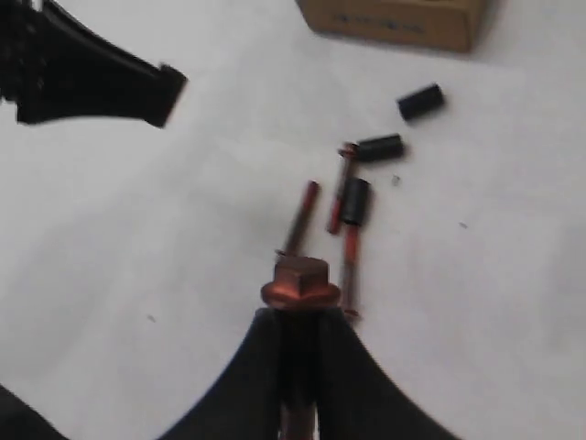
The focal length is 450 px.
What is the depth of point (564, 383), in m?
0.27
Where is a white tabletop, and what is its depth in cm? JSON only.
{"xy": [137, 238], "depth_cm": 42.6}
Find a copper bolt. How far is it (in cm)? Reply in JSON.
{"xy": [300, 280], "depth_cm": 10.1}
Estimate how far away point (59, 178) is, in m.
0.49
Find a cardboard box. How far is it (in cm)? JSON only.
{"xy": [402, 22], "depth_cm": 36.3}
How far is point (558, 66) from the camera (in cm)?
33.6
